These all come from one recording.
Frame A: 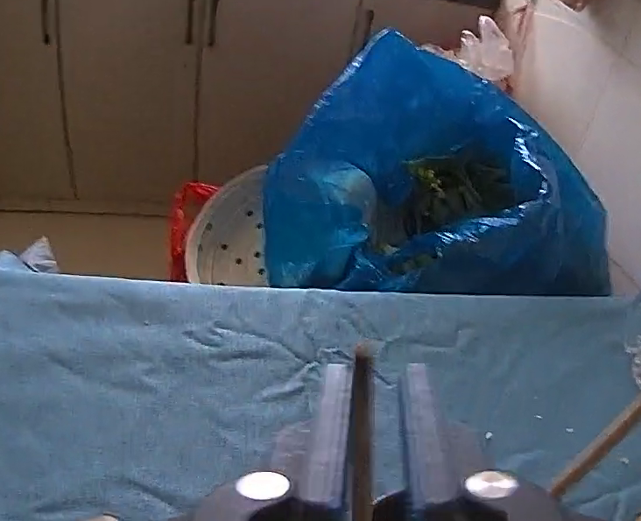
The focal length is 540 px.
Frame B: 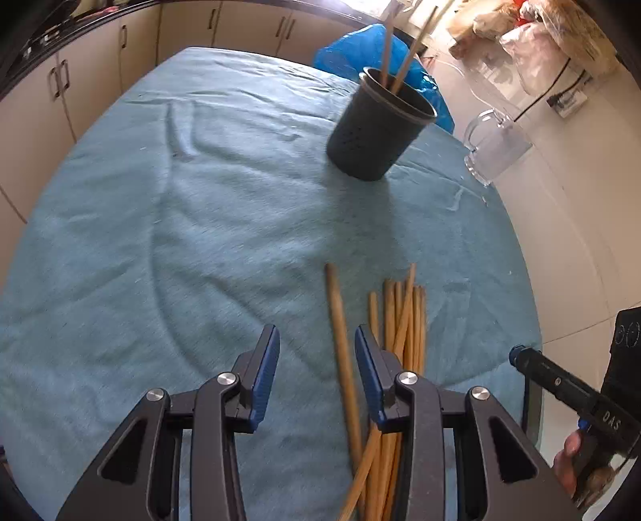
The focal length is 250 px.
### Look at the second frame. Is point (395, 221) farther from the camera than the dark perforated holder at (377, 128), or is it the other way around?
It would be point (395, 221).

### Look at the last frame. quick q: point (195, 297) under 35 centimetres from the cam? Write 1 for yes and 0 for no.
1

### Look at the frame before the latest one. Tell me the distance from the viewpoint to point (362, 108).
Somewhere near 61.8 centimetres.

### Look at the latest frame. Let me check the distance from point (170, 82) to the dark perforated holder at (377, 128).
About 27.9 centimetres.

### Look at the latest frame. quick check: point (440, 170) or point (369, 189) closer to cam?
That's point (369, 189).

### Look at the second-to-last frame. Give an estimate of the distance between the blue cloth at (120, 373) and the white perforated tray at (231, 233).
They're about 44.3 centimetres apart.

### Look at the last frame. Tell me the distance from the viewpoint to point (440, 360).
It's about 19.2 centimetres away.

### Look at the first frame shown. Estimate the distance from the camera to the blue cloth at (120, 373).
Roughly 37.1 centimetres from the viewpoint.

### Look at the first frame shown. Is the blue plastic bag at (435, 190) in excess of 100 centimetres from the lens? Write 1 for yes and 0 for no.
0

